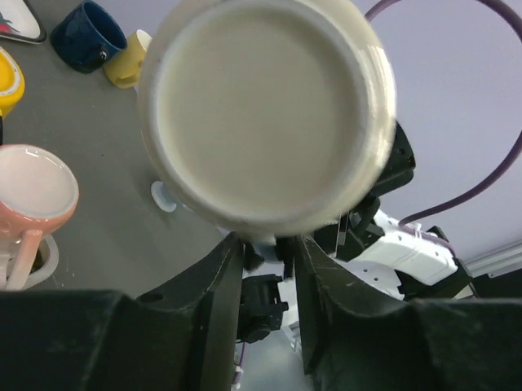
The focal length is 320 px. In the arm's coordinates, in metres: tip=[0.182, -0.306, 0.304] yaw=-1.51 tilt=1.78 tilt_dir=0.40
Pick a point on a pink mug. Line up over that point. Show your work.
Pink mug: pixel (38, 185)
Where the gripper would land: (267, 236)
Offset right in the image ≈ -0.083 m
Offset up in the image ≈ 0.122 m
Image right, in the arm's axes = (cos(yaw), sin(yaw)) = (cos(-1.51), sin(-1.51)) = (0.061, -0.998)
Image up, in the arm's axes = (-sin(yaw), cos(yaw)) = (0.998, 0.061)
Move = offset right · image right + offset up · image up = -0.083 · (0.061, -0.998) + 0.122 · (0.998, 0.061) = (0.117, 0.090) m
Target = tip + move = (0.182, -0.306) + (0.117, 0.090) = (0.299, -0.216) m
Distance to move = √(0.117² + 0.090²) = 0.148 m
Lined up before the move (within 0.02 m)? 0.148 ≥ 0.02, so no
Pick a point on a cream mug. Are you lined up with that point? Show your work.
Cream mug: pixel (267, 95)
Where the gripper would land: (267, 236)
Offset right in the image ≈ -0.056 m
Offset up in the image ≈ -0.021 m (as if seen from straight overhead; perspective puts the point's pixel above the landing spot)
Image right, in the arm's axes = (cos(yaw), sin(yaw)) = (cos(-1.51), sin(-1.51)) = (0.061, -0.998)
Image up, in the arm's axes = (-sin(yaw), cos(yaw)) = (0.998, 0.061)
Move = offset right · image right + offset up · image up = -0.056 · (0.061, -0.998) + (-0.021) · (0.998, 0.061) = (-0.024, 0.055) m
Target = tip + move = (0.182, -0.306) + (-0.024, 0.055) = (0.158, -0.251) m
Distance to move = √((-0.024)² + 0.055²) = 0.060 m
Lined up (within 0.02 m)? 0.060 ≥ 0.02, so no
